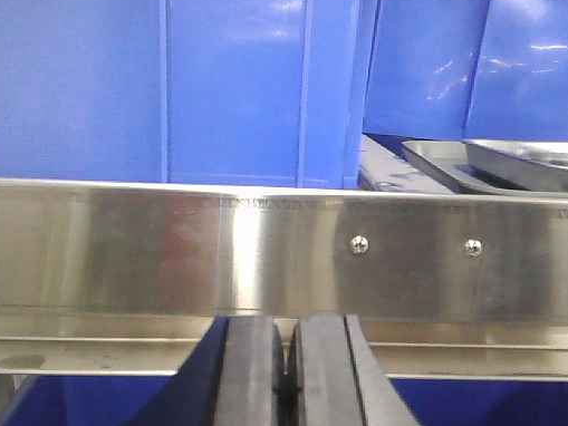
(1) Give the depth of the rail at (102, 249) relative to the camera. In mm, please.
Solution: About 259 mm.
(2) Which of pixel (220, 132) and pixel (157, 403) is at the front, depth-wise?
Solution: Pixel (157, 403).
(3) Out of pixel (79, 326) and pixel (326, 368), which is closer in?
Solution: Pixel (326, 368).
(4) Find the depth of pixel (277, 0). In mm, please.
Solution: About 267 mm.
